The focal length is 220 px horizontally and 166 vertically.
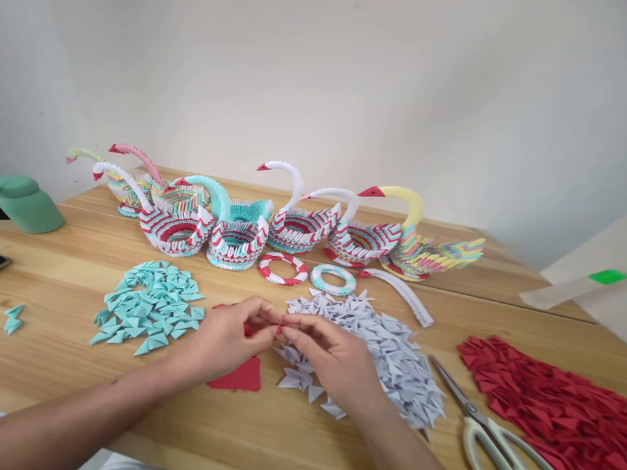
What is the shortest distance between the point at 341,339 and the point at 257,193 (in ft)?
2.162

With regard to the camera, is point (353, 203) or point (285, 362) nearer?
point (285, 362)

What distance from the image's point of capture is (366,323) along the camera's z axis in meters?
0.396

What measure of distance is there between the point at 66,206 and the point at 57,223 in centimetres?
11.2

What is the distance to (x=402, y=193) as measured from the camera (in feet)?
1.557

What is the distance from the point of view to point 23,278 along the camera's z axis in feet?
0.713

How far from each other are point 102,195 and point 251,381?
2.110 feet

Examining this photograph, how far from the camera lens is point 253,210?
50.4 centimetres

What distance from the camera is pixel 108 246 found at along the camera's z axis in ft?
1.084

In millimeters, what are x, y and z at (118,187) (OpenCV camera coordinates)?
(-417, -142, 373)

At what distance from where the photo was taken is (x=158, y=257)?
35.9cm

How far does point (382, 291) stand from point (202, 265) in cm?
35.8

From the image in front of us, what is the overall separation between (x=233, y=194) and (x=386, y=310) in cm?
59.9

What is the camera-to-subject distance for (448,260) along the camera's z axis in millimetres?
524

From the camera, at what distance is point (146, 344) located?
0.758 ft

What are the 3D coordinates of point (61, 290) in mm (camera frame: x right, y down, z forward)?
(-376, 117, 231)

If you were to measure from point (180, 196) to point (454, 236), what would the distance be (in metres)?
0.826

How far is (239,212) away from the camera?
50.2 centimetres

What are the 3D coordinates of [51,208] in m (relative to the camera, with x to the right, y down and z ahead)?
(-0.493, -0.068, 0.282)
